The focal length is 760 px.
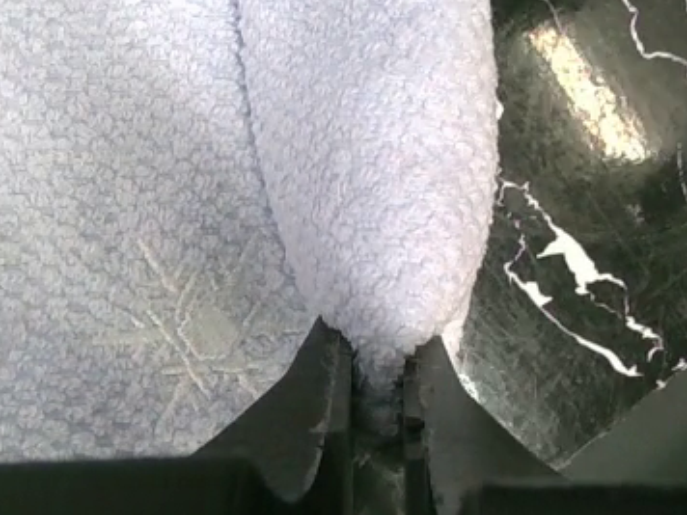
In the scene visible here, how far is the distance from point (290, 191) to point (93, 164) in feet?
0.148

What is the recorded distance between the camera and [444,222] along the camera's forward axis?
12.9 centimetres

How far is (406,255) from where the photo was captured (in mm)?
128

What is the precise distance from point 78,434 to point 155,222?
0.048 m

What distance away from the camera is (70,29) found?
0.520ft

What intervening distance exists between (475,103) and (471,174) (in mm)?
13

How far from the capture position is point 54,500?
0.034m

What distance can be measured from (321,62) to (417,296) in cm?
4.7

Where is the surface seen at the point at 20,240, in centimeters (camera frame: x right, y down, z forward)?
(-6.7, -0.4, 16.0)

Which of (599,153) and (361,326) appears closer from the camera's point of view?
(361,326)

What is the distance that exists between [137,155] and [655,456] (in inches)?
5.55

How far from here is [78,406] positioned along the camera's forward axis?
0.163m

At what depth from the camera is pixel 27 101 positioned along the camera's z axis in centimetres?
15.8

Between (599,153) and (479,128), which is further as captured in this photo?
(599,153)

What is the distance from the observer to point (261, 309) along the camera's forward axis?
0.546 ft

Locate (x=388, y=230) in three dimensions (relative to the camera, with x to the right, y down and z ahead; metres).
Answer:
(0.008, -0.005, 0.129)

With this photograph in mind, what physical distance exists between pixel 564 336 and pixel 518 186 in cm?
3.7

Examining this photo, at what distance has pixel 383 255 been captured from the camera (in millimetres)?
129

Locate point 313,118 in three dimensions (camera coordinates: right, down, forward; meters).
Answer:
(-0.005, -0.026, 0.141)

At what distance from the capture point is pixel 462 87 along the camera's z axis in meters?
0.131

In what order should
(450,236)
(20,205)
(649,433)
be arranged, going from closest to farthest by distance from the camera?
(450,236) < (20,205) < (649,433)

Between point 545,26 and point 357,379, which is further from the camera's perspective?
point 545,26

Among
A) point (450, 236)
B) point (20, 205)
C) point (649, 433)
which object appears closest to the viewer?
point (450, 236)
